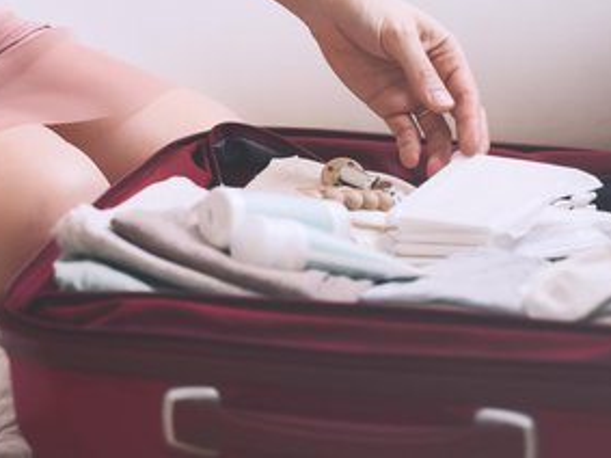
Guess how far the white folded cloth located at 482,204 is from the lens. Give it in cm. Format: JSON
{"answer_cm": 177.1}

